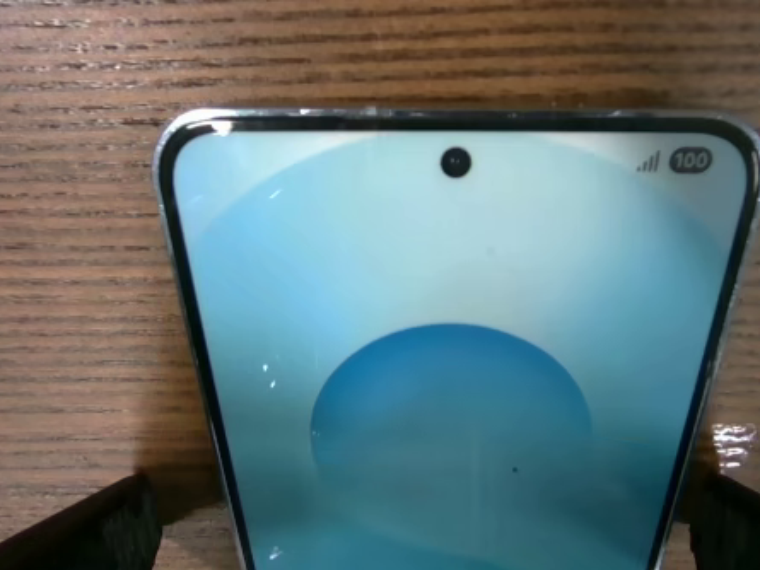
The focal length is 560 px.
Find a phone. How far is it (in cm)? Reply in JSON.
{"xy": [458, 270], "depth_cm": 7.0}
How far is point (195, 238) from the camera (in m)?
0.068
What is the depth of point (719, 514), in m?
0.088
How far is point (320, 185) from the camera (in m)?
0.065
